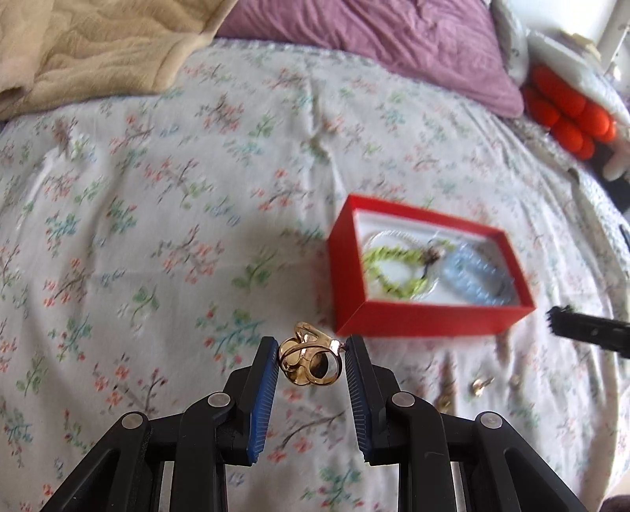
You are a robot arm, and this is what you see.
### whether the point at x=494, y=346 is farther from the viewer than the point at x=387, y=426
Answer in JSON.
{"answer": true}

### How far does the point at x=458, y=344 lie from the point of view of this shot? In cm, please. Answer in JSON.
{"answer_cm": 22.7}

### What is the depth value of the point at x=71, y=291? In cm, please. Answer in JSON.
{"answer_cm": 17.6}

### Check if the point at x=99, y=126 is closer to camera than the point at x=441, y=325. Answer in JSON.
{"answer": false}

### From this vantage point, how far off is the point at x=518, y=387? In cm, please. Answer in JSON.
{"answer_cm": 21.6}

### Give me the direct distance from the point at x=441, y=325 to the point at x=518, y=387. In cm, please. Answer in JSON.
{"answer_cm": 12.9}

